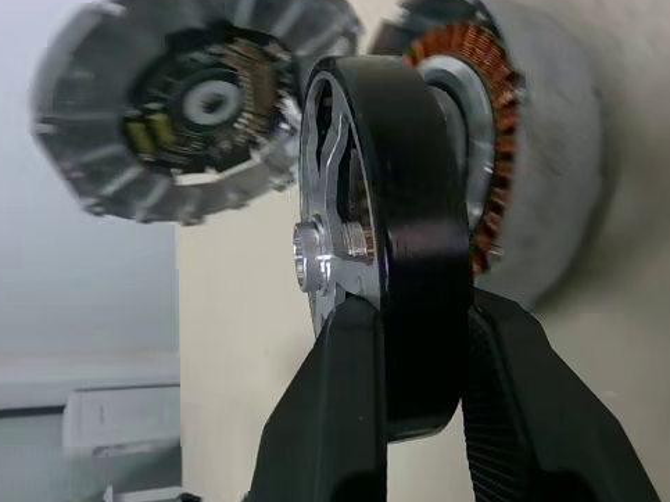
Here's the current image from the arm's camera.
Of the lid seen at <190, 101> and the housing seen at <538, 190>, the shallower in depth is the housing.
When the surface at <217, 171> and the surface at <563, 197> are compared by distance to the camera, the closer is the surface at <563, 197>.
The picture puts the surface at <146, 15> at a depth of 13.0 cm.
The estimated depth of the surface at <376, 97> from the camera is 8.7 cm.
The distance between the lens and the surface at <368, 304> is 8.3 cm.
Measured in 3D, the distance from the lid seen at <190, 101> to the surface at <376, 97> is 9.1 cm.
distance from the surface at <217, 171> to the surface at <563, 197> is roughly 10.9 cm
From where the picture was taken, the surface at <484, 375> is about 7.3 cm away.
